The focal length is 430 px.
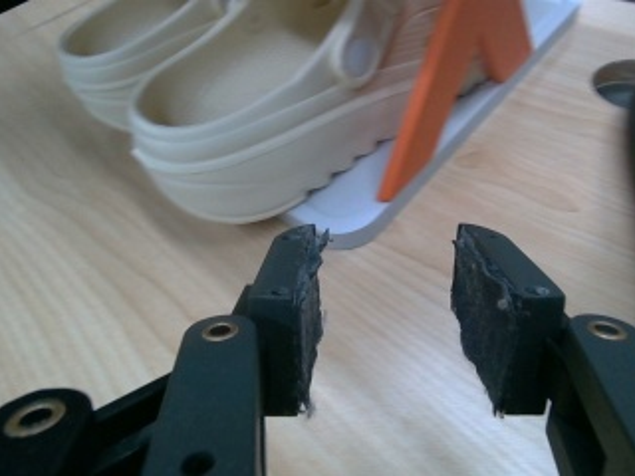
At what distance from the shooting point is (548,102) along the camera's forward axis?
0.779ft

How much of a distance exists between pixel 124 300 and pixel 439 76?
0.585ft

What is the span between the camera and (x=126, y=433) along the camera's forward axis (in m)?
0.067

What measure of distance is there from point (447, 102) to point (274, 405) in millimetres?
163

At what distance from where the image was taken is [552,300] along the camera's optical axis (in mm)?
69

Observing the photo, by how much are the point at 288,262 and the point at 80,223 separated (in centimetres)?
21.2

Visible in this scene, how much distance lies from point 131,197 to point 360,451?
0.191 metres

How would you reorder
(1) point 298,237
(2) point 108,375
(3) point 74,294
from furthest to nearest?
(3) point 74,294 → (2) point 108,375 → (1) point 298,237

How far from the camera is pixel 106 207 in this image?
25.9 centimetres

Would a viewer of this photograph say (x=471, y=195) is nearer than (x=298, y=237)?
No

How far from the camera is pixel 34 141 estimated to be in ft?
1.038

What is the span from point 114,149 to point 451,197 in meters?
0.218

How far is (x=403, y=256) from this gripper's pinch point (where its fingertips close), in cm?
8.8

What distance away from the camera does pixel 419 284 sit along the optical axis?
0.609 feet

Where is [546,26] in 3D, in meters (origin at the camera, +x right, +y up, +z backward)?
(0.146, 0.135, -0.262)

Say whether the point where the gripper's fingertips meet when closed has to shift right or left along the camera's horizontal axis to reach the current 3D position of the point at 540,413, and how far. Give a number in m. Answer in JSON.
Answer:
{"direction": "right", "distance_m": 0.024}

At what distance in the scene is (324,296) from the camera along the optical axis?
193 mm

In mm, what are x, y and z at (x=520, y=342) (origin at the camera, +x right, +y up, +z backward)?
(35, -18, -72)

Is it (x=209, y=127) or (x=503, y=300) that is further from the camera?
(x=209, y=127)

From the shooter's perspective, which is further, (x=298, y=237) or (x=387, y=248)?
(x=387, y=248)

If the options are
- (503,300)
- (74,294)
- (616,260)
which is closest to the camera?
(503,300)

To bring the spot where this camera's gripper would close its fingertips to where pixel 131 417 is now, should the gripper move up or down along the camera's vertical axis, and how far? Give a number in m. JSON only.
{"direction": "down", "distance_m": 0.021}

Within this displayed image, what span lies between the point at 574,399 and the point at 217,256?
179 millimetres

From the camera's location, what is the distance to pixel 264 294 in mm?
76

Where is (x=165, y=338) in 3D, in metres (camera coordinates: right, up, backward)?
(-0.067, -0.045, -0.198)

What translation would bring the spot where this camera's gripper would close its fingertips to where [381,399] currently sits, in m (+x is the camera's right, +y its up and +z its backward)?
(0.006, -0.054, -0.049)

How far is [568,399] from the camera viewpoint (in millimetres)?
67
